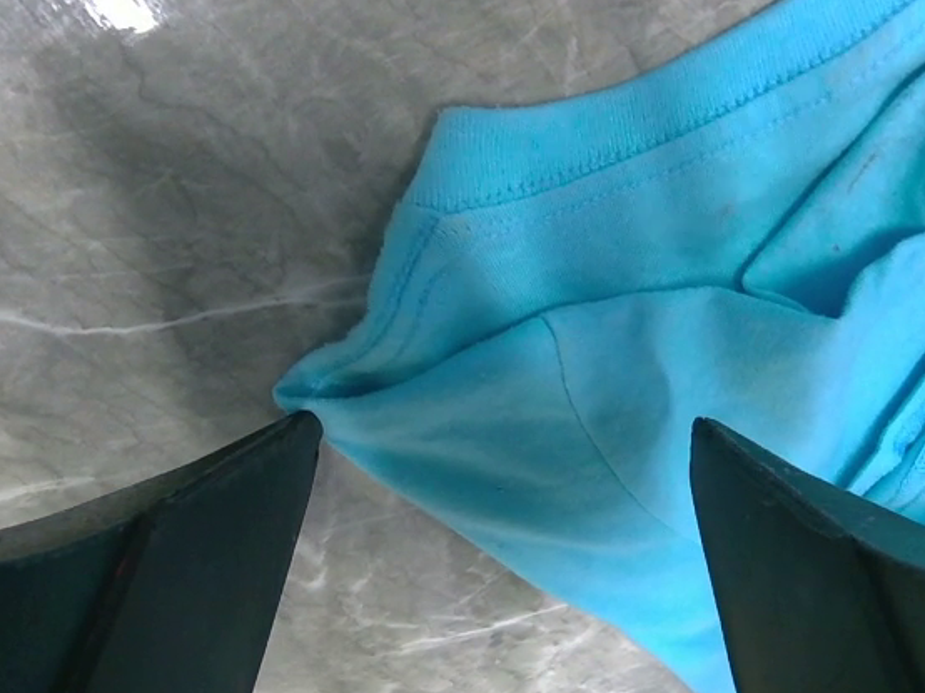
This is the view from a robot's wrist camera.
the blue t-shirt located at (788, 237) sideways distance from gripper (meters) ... right: 0.067
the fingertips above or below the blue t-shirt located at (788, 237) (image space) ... below
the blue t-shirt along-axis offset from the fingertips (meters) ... 0.037
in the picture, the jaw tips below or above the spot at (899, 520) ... above
